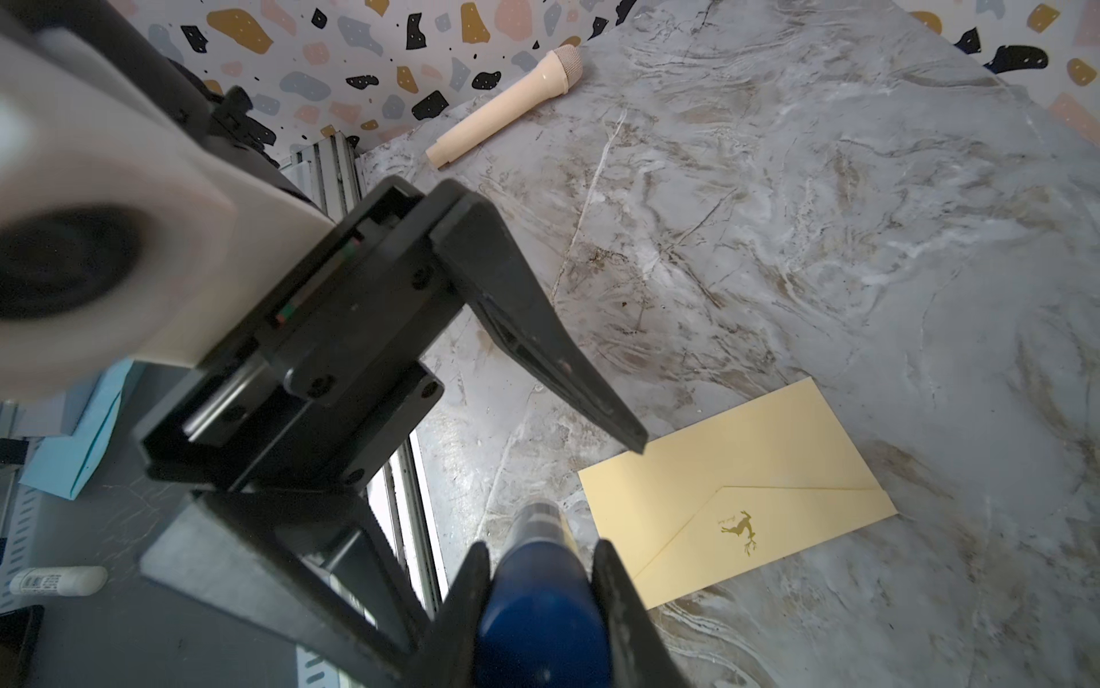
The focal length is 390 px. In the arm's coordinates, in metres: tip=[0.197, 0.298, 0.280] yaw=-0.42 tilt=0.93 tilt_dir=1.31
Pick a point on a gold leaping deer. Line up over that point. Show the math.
Gold leaping deer: pixel (739, 526)
Spot straight below the gripper: (602, 544)
Gap right in the image: about 0.110 m
Gap up in the image: about 0.011 m
Image right, in the arm's axes = (cos(yaw), sin(yaw)) = (cos(-0.42), sin(-0.42)) = (0.913, -0.408)
Image up, in the arm's axes = (-sin(yaw), cos(yaw)) = (0.408, 0.913)
Move = gap right * image right + gap up * image up = 0.110 * (0.913, -0.408) + 0.011 * (0.408, 0.913) = (0.105, -0.035) m
Goal = tip + move = (0.197, 0.298) + (0.105, -0.035) = (0.302, 0.263) m
Length of the move = sqrt(0.105^2 + (-0.035)^2) = 0.111 m
Lined up before the move (within 0.02 m)? 0.111 >= 0.02, so no
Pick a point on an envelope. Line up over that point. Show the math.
Envelope: pixel (773, 464)
Spot straight below the gripper: (602, 544)
Gap right in the image: about 0.146 m
Gap up in the image: about 0.054 m
Image right, in the arm's axes = (cos(yaw), sin(yaw)) = (cos(-0.42), sin(-0.42)) = (0.913, -0.408)
Image up, in the arm's axes = (-sin(yaw), cos(yaw)) = (0.408, 0.913)
Move = gap right * image right + gap up * image up = 0.146 * (0.913, -0.408) + 0.054 * (0.408, 0.913) = (0.155, -0.010) m
Goal = tip + move = (0.197, 0.298) + (0.155, -0.010) = (0.352, 0.288) m
Length of the move = sqrt(0.155^2 + (-0.010)^2) = 0.155 m
Lined up before the move (within 0.02 m)? 0.155 >= 0.02, so no
